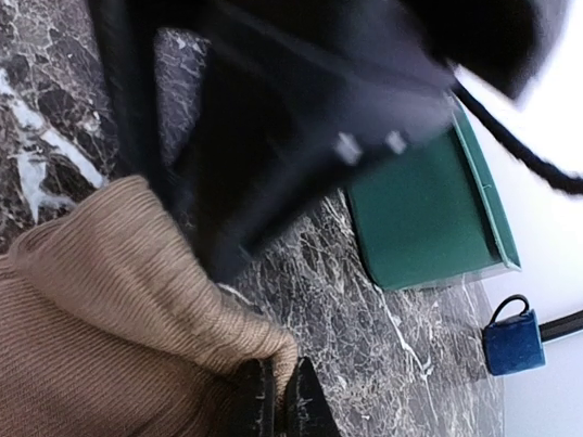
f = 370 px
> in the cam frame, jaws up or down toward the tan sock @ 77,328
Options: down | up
up
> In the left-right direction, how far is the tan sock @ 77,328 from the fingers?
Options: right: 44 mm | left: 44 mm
left: 44 mm
